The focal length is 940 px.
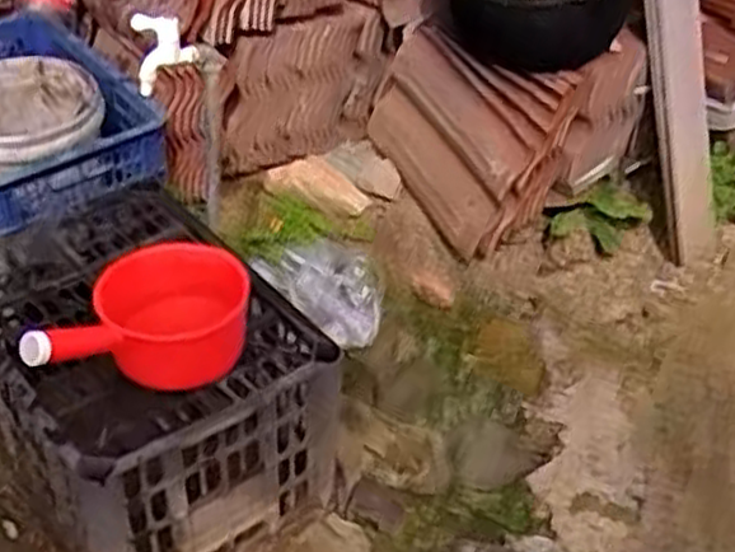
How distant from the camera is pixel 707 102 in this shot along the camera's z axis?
1.75m

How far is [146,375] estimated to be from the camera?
1121mm

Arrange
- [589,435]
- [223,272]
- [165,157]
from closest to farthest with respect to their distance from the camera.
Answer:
[223,272] → [589,435] → [165,157]

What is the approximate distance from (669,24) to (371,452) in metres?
0.98

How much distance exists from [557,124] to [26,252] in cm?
88.8

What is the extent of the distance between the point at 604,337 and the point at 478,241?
0.28 meters

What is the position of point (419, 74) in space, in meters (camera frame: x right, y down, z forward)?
(0.101, -0.394, 1.841)

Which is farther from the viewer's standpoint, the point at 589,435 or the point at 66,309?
the point at 589,435

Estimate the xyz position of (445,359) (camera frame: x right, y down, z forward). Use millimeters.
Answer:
(135, 143, 1630)

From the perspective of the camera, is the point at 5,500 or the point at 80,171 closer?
the point at 5,500

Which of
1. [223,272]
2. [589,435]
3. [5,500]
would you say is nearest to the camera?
[223,272]

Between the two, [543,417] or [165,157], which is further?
[165,157]

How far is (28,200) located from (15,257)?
0.26 metres

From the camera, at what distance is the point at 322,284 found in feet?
5.40

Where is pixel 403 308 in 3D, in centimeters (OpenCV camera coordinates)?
(6.6, 5.9, 172.7)

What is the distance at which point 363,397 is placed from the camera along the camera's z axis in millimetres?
1549

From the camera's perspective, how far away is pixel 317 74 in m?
1.88

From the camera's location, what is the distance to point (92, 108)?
1659 millimetres

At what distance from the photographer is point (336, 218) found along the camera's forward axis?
6.002 ft

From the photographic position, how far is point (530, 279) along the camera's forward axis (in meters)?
1.80

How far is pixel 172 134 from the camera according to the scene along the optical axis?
1.68 metres

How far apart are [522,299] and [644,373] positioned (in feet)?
0.88

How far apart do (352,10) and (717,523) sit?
3.779 ft
